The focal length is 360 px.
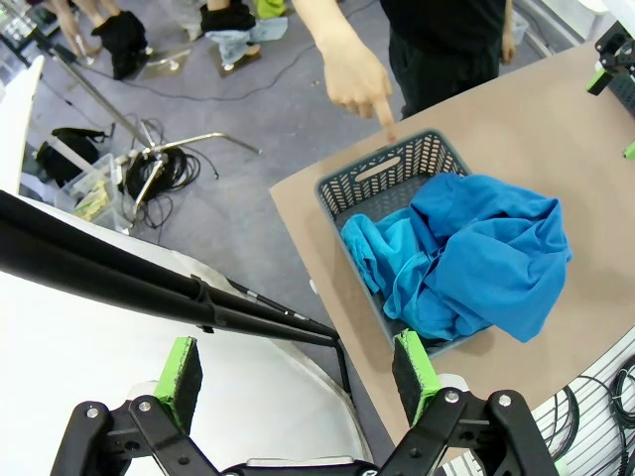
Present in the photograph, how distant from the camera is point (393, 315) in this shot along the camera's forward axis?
543 millimetres

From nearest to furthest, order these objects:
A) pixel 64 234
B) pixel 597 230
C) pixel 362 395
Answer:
1. pixel 64 234
2. pixel 597 230
3. pixel 362 395

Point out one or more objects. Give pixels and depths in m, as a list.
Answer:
- medium blue shirt [496,259]: 0.361 m
- lighter turquoise shirt [382,253]: 0.521 m

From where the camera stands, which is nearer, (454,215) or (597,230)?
(454,215)

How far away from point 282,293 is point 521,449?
4.887 ft

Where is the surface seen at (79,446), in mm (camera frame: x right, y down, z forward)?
(-62, 54, 68)

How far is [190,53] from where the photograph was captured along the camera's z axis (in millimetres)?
2206

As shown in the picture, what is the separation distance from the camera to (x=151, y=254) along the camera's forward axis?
1.377 m

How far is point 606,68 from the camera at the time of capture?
10.29 inches

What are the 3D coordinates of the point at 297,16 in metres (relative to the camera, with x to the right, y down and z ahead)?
(-0.140, -1.505, 2.112)

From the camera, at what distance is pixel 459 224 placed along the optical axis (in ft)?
1.612

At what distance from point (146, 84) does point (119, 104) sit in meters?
0.244

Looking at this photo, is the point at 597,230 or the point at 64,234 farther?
the point at 597,230

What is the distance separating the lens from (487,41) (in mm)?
740

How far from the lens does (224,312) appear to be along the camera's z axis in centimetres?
41.1

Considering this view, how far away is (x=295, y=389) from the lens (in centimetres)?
105.5

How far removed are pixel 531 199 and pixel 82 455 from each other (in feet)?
1.702

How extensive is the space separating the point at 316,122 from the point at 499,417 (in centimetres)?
181.7
